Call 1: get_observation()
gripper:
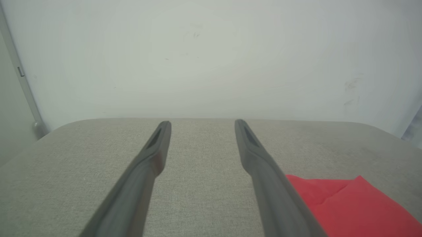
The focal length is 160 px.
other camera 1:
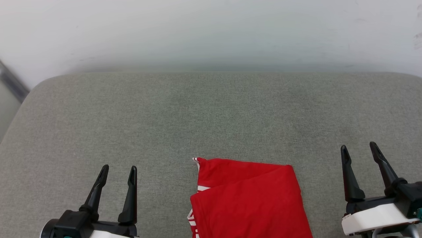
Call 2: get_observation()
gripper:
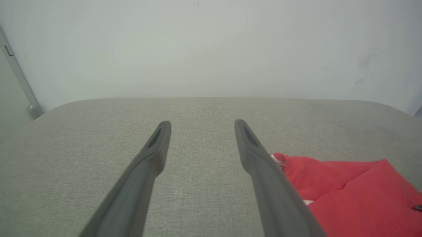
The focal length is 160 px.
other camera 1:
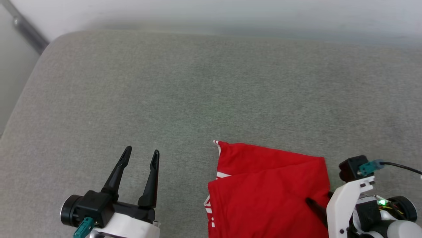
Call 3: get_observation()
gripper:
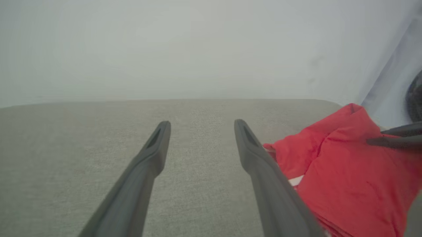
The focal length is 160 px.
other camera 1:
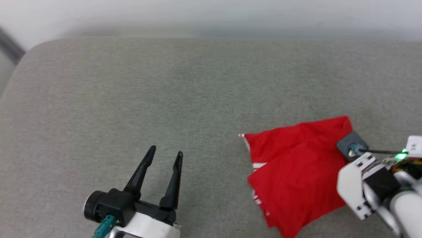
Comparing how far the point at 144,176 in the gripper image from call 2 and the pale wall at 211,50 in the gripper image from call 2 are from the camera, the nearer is the point at 144,176 in the gripper image from call 2.
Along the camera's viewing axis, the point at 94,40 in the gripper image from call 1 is 0.562 m out.
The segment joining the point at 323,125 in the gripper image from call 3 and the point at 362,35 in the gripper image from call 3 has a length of 0.793 m.
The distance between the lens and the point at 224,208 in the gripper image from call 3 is 0.201 m.
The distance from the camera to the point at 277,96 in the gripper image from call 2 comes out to 0.709 m.
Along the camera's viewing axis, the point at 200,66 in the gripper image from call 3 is 0.610 m out.
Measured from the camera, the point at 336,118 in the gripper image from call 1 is 0.806 m away.
